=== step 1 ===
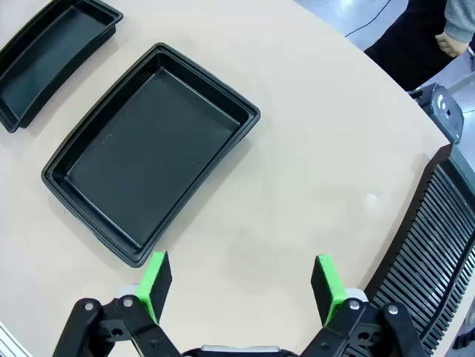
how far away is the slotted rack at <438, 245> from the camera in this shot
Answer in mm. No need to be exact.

278 millimetres

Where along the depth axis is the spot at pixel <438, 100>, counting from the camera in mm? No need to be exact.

956 millimetres

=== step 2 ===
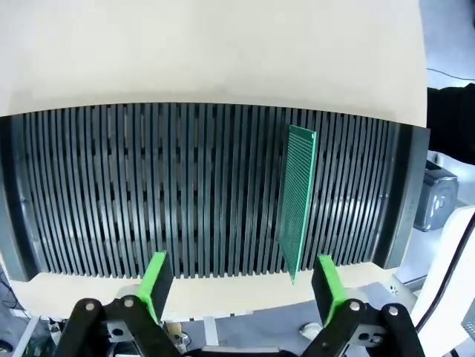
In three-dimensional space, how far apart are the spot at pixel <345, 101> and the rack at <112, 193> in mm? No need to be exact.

261 millimetres

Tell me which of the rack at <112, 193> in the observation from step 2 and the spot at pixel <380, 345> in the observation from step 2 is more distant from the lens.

the rack at <112, 193> in the observation from step 2

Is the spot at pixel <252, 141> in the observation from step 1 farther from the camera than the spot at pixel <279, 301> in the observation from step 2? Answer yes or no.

no

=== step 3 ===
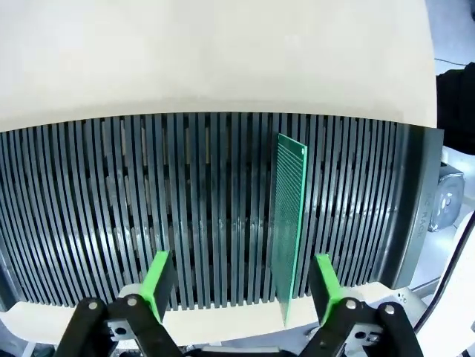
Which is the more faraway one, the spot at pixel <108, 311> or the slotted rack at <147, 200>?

the slotted rack at <147, 200>

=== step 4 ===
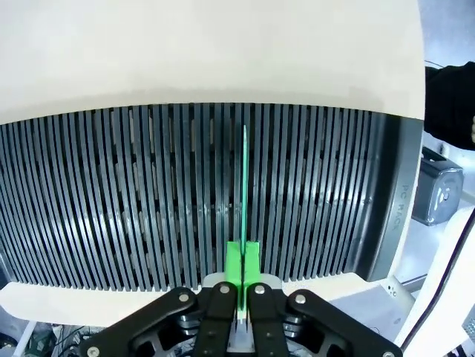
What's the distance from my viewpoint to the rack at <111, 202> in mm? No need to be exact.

210 millimetres

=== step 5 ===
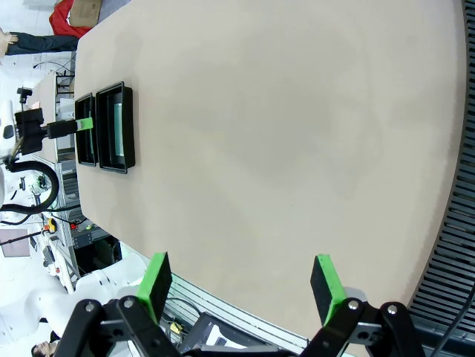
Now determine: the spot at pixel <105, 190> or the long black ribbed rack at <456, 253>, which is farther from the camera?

the spot at pixel <105, 190>

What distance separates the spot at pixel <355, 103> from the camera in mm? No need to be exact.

263 millimetres

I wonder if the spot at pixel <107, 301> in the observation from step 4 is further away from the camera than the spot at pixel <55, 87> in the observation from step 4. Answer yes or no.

yes

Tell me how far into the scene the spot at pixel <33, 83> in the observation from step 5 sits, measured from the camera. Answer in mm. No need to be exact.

2348 millimetres

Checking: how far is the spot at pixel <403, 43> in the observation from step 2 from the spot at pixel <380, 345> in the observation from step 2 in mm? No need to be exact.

337 millimetres

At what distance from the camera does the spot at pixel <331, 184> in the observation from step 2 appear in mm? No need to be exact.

265 millimetres

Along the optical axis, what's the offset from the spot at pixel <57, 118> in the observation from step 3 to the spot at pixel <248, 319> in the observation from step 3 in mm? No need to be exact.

89 millimetres

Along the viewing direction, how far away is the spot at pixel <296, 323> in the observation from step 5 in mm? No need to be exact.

360 millimetres

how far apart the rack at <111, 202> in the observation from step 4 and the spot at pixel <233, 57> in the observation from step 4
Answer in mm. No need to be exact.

162 millimetres

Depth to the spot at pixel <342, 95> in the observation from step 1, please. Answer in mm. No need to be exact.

309 millimetres

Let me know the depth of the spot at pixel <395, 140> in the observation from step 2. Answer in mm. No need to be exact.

264 millimetres

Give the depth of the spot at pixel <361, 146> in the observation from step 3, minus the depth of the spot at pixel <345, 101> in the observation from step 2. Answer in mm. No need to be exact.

-53 millimetres

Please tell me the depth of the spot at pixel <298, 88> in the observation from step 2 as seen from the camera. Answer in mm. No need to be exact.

255 millimetres

